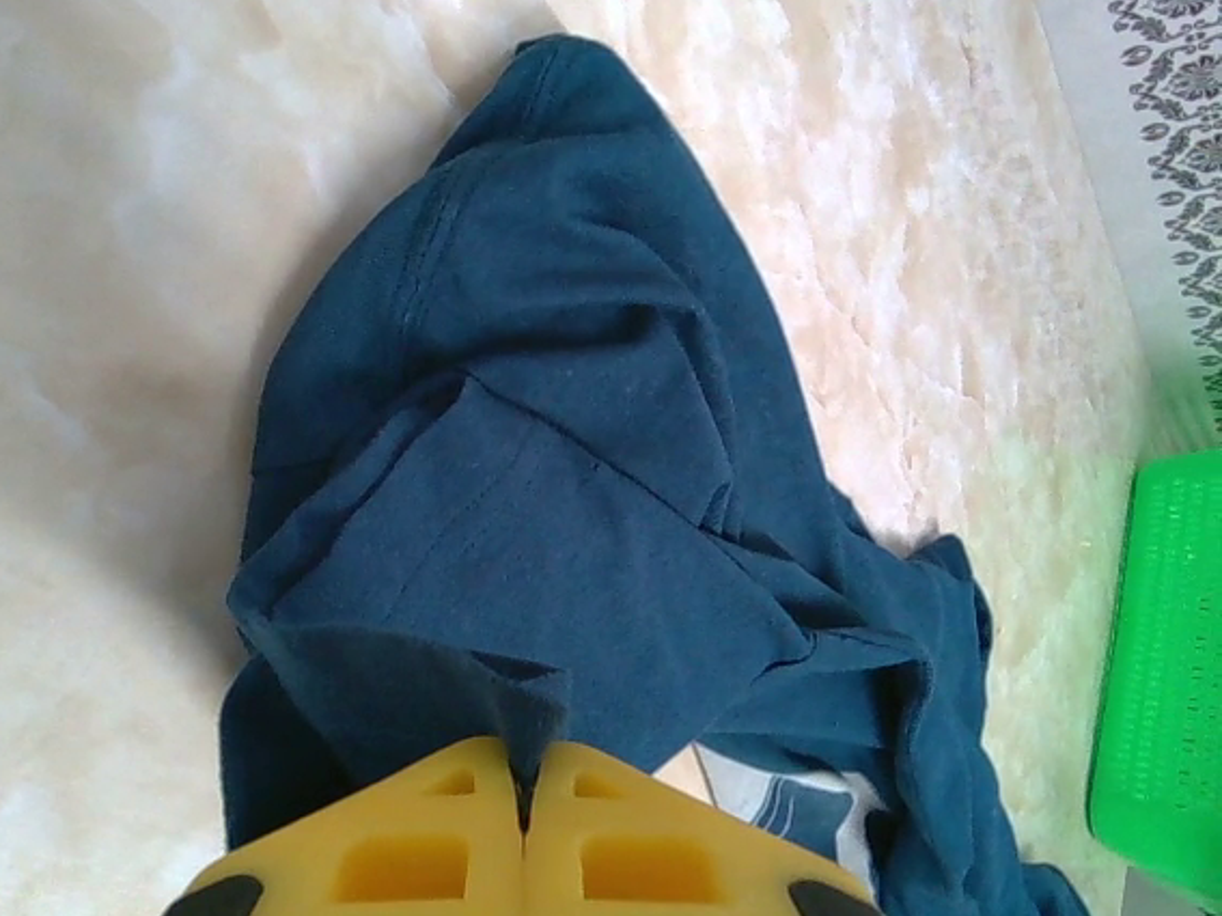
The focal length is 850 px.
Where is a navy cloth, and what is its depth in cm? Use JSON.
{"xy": [548, 516], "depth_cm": 19.6}
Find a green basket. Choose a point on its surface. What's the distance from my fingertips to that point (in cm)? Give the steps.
Where the fingertips would meet: at (525, 788), depth ≈ 9.4 cm
Green basket: at (1158, 764), depth ≈ 56.9 cm
Ahead = object depth − fingertip depth = 56.9 − 9.4 = 47.5 cm
Right of the fingertips ≈ 43.4 cm
Down from the fingertips ≈ 15.9 cm
Total distance = √(ahead² + right² + down²) = √(47.5² + 43.4² + 15.9²) = 66.3 cm
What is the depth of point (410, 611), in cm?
17.7
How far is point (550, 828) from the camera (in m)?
0.071
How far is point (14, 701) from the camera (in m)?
0.152
